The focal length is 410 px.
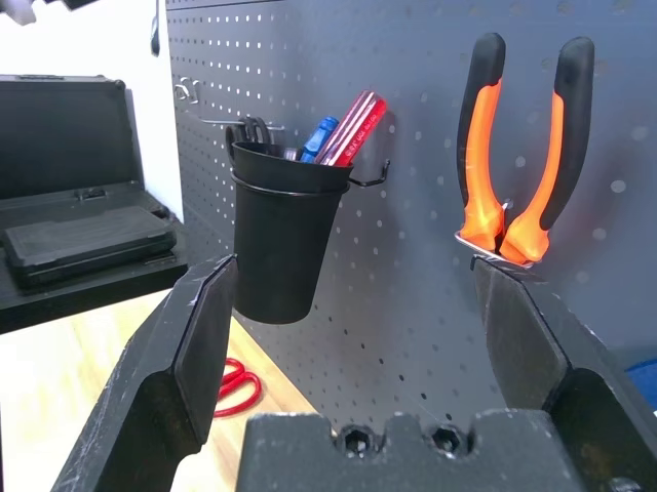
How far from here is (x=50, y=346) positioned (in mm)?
520

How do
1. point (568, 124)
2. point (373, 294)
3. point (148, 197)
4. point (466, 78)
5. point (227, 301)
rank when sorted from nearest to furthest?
point (227, 301), point (568, 124), point (466, 78), point (373, 294), point (148, 197)

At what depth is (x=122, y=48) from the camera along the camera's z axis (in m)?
1.071

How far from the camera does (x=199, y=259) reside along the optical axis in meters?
0.674

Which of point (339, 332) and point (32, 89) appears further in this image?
point (32, 89)

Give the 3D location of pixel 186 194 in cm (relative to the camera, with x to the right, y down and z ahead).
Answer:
(-22.9, -8.3, 67.2)

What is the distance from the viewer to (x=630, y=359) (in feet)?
0.635

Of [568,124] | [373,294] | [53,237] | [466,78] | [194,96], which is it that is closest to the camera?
[568,124]

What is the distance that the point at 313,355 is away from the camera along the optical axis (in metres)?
0.435

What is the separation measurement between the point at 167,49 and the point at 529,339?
679 millimetres

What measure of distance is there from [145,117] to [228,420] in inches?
38.31

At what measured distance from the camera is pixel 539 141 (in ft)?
0.688

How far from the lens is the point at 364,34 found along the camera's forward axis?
0.293 metres

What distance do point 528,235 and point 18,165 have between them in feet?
4.392

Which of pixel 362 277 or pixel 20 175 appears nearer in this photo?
pixel 362 277

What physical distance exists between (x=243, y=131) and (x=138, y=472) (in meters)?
0.356

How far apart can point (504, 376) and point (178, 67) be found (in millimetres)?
631

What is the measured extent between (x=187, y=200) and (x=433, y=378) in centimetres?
51.4

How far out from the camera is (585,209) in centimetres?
19.8

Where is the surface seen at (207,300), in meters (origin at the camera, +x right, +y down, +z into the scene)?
(-0.029, 0.014, 0.100)

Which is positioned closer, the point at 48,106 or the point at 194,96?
the point at 194,96

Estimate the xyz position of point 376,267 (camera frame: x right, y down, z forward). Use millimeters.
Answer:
(42, 19, 329)

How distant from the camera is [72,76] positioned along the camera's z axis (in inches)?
47.47
